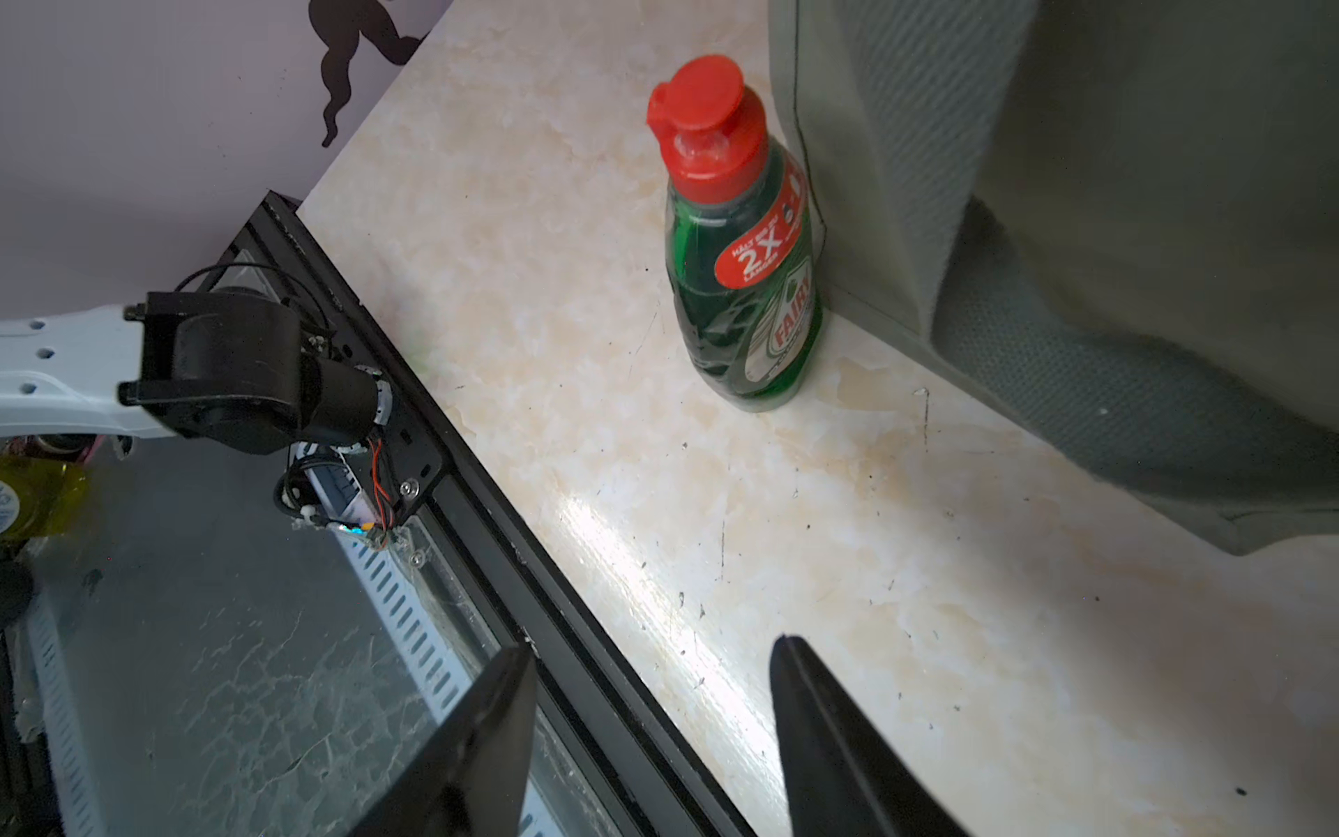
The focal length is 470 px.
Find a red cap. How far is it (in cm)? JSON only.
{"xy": [704, 114], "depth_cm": 12.2}
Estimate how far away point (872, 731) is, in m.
0.068
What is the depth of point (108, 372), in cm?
25.7
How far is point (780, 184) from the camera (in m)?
0.146
